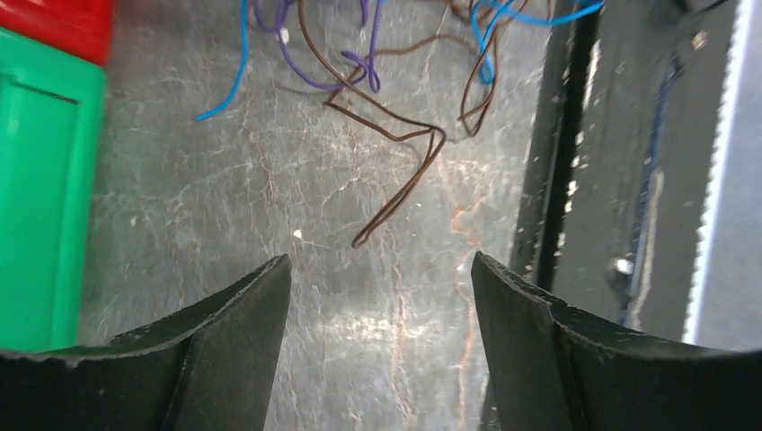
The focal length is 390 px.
If this photo were rotated a quarter turn anticlockwise, which part would the red bin at (x=70, y=24) end up in, bottom or top?
[A] bottom [B] top
=> A
Ignoring the half of the frame that the part of the green tray at (x=51, y=83) is in, which half remains to look at, right or left?
[A] left [B] right
=> B
